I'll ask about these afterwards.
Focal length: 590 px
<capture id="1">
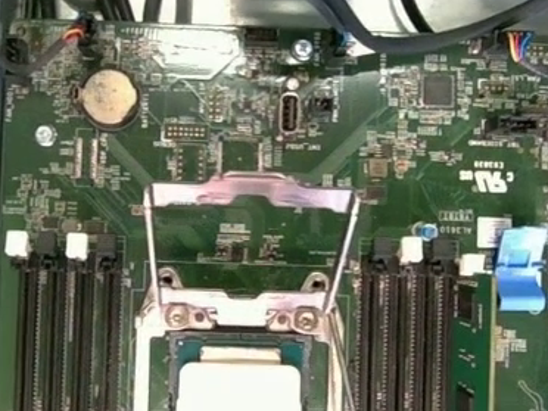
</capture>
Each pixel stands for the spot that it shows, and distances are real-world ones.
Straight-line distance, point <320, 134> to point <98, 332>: 11cm.
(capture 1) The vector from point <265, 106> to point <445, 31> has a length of 7cm.
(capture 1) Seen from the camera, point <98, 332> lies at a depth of 21cm.
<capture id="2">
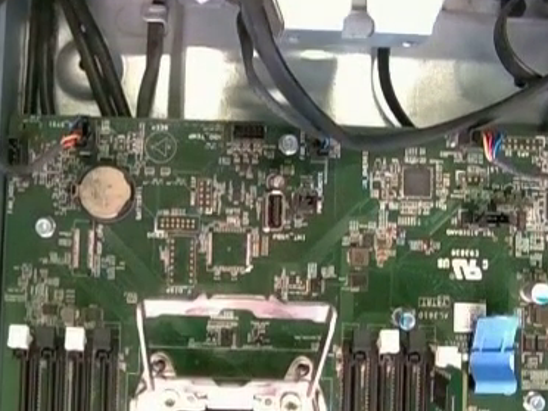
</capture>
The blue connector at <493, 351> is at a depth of 23cm.
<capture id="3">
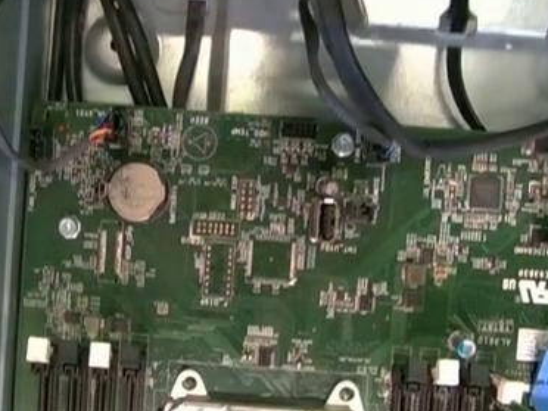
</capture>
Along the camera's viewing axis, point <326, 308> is 21cm out.
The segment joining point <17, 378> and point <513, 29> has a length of 19cm.
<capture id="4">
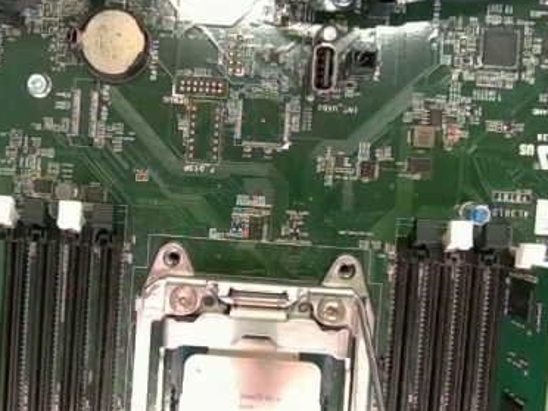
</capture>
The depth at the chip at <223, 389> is 18cm.
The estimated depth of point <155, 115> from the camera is 18cm.
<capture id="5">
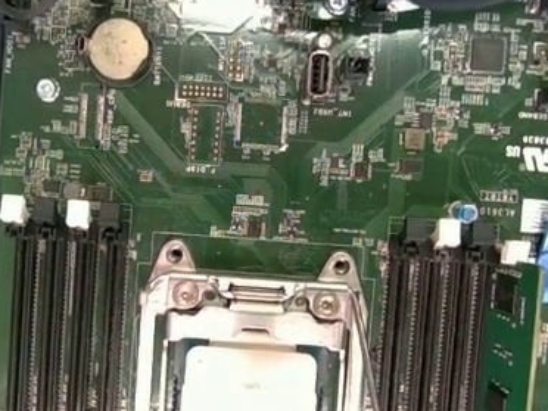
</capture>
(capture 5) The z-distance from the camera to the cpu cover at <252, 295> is 19cm.
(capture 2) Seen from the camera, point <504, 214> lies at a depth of 23cm.
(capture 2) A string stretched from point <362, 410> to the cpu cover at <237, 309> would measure 6cm.
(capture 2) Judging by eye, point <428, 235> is 24cm from the camera.
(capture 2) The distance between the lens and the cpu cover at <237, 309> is 23cm.
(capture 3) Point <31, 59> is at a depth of 20cm.
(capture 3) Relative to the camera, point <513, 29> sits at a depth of 13cm.
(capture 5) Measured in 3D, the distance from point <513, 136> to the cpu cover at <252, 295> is 10cm.
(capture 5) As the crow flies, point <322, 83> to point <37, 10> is 9cm.
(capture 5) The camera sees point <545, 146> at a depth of 20cm.
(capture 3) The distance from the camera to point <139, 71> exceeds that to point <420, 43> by 7cm.
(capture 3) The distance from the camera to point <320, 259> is 21cm.
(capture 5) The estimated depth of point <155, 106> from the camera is 19cm.
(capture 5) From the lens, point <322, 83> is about 19cm away.
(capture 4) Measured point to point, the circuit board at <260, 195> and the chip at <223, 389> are 6cm apart.
